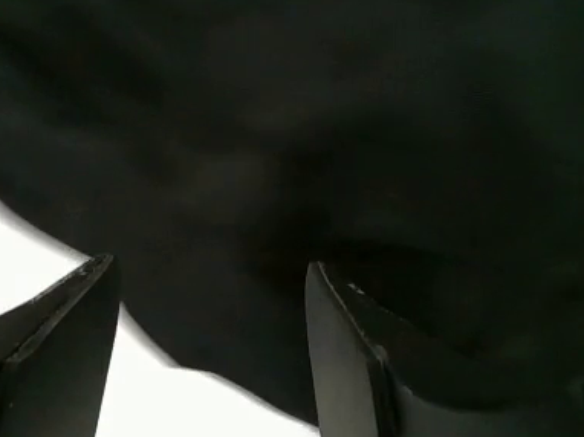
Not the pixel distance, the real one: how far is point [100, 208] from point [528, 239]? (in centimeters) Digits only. 21.5
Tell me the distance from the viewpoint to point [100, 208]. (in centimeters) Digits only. 32.2
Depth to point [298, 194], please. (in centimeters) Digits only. 29.0
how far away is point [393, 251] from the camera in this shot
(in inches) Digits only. 11.4
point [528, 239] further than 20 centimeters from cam Yep.
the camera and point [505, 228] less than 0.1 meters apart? Nope.
